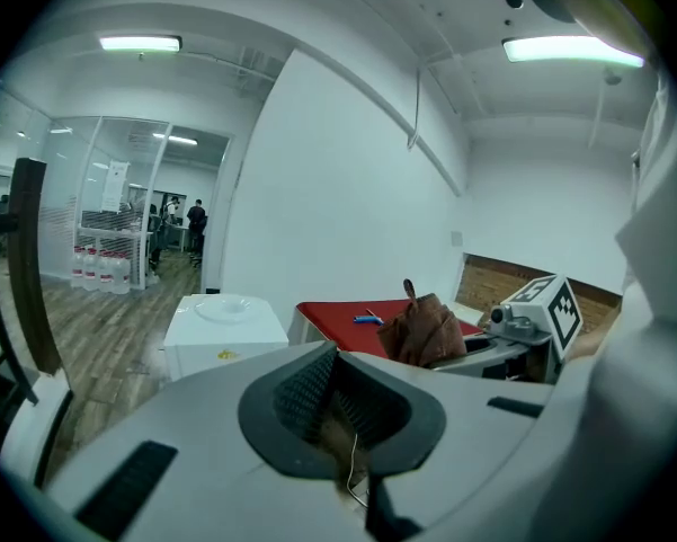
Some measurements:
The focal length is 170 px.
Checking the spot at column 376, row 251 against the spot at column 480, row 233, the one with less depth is the spot at column 376, row 251.
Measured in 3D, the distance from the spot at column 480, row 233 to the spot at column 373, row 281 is 171.1cm.
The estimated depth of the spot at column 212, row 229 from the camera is 198.8cm.
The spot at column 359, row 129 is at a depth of 85.0cm.
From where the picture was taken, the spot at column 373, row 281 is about 122.4cm away.
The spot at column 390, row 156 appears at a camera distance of 104.3cm.
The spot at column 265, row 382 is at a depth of 6.1cm.
